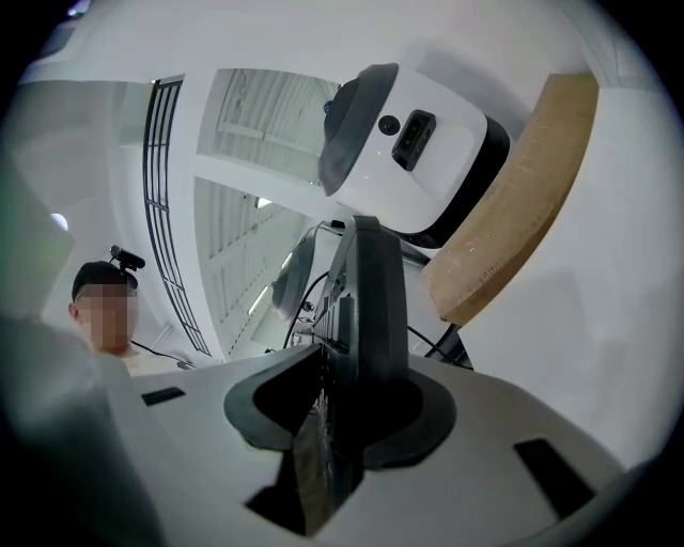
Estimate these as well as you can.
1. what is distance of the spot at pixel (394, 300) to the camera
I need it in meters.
0.07 m
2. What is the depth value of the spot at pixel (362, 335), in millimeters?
62 mm
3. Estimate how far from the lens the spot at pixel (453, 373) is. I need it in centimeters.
6 cm
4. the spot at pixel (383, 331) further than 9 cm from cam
no
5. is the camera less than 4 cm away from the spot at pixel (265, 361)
no
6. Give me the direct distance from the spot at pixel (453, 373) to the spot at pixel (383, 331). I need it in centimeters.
5 cm
